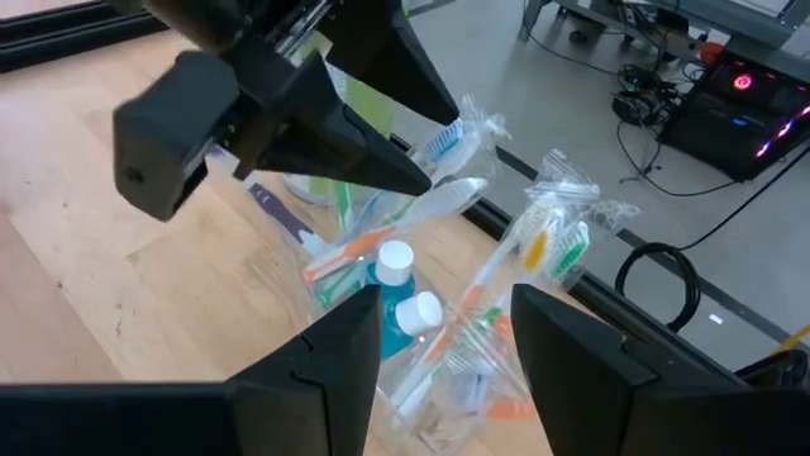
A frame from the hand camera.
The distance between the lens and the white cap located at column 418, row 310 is 247 mm.
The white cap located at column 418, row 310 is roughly 28 mm across.
